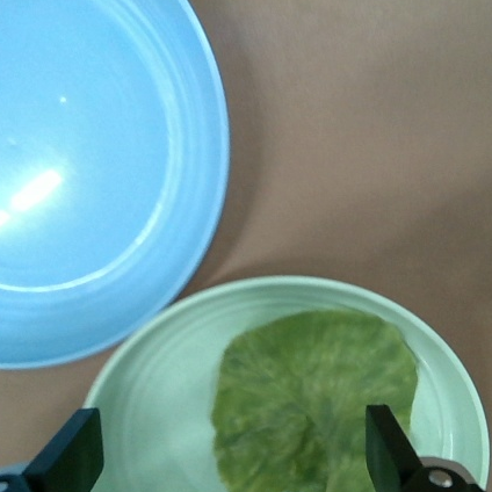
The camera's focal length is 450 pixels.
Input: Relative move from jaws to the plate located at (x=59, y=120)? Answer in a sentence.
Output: My fingers reach the plate located at (x=59, y=120) once I move 79 mm to the left, 112 mm up and 46 mm forward.
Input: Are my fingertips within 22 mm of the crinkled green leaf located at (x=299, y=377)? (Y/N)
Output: N.
